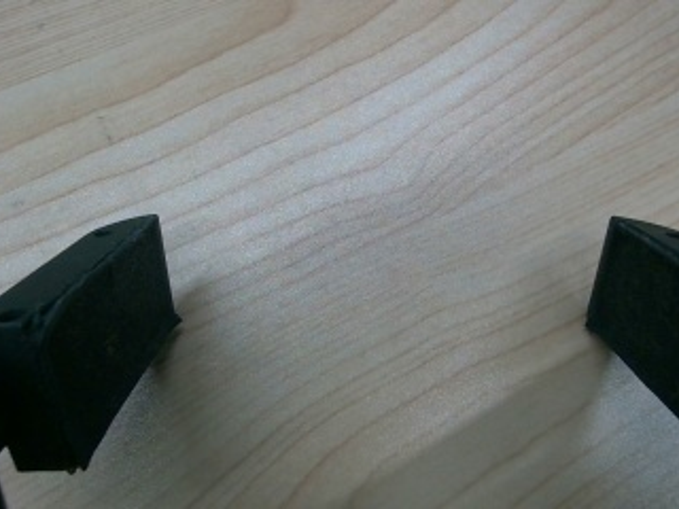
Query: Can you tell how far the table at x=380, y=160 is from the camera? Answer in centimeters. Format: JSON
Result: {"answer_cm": 13.1}
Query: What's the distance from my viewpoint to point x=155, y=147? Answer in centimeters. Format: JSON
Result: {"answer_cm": 13.0}
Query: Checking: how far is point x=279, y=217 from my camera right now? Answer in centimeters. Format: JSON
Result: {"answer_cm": 12.5}
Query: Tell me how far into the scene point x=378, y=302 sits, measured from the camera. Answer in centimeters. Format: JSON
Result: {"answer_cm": 11.9}
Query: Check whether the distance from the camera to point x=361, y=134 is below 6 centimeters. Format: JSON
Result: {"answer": false}
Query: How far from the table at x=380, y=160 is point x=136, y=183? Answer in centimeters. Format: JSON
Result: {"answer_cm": 6.8}
